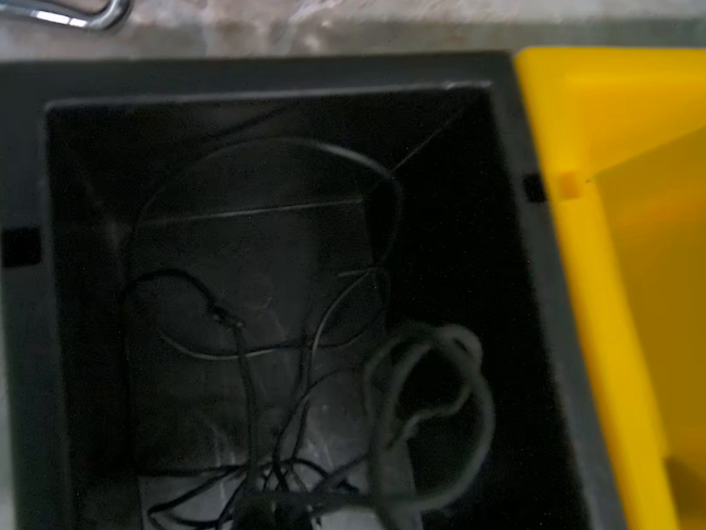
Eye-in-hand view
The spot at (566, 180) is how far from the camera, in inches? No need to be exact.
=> I'd say 5 in.
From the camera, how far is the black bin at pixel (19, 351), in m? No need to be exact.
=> Somewhere near 0.06 m.
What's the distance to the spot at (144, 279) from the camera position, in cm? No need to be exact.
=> The spot at (144, 279) sits about 14 cm away.
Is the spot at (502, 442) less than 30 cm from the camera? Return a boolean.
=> true
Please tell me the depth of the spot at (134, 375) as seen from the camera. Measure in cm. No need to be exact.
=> Roughly 13 cm.
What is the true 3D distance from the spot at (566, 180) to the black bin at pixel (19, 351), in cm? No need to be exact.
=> About 12 cm, straight-line.
